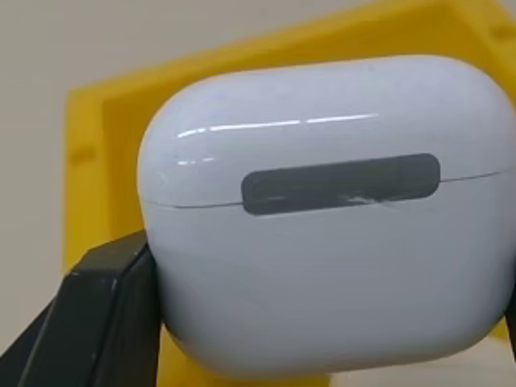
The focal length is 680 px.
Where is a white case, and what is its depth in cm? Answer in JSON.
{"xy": [327, 214], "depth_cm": 8.4}
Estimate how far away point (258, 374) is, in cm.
8.9
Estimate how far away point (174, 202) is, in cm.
8.3
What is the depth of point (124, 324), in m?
0.075
